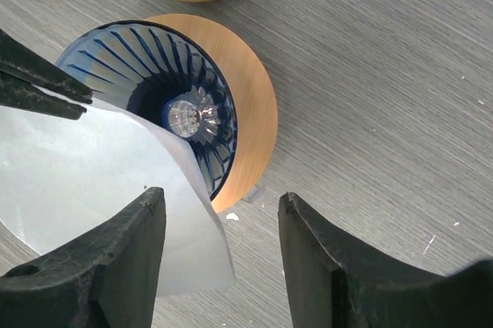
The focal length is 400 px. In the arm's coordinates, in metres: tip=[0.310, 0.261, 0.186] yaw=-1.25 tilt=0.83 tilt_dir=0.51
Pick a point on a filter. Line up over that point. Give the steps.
Filter: at (74, 175)
Where the gripper would land: (249, 175)
Gap right in the picture ≈ -0.054 m
Gap up in the picture ≈ 0.008 m
Picture right, in the arm's axes = (cos(yaw), sin(yaw)) = (cos(-1.25), sin(-1.25)) = (0.315, -0.949)
Picture up, in the arm's axes = (-sin(yaw), cos(yaw)) = (0.949, 0.315)
Move = gap right * picture right + gap up * picture up = -0.054 * (0.315, -0.949) + 0.008 * (0.949, 0.315) = (-0.009, 0.054) m
New position = tip + move = (0.310, 0.261) + (-0.009, 0.054) = (0.301, 0.315) m
Length of the move = sqrt((-0.009)^2 + 0.054^2) = 0.055 m
Lined up before the move (within 0.02 m)? 0.055 >= 0.02, so no
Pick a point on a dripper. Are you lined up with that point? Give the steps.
Dripper: at (147, 74)
Where the gripper would land: (249, 175)
Gap right in the picture ≈ -0.054 m
Gap up in the picture ≈ 0.056 m
Picture right, in the arm's axes = (cos(yaw), sin(yaw)) = (cos(-1.25), sin(-1.25)) = (0.315, -0.949)
Picture up, in the arm's axes = (-sin(yaw), cos(yaw)) = (0.949, 0.315)
Move = gap right * picture right + gap up * picture up = -0.054 * (0.315, -0.949) + 0.056 * (0.949, 0.315) = (0.036, 0.069) m
New position = tip + move = (0.310, 0.261) + (0.036, 0.069) = (0.346, 0.330) m
Length of the move = sqrt(0.036^2 + 0.069^2) = 0.078 m
Lined up (within 0.02 m)? 0.078 >= 0.02, so no
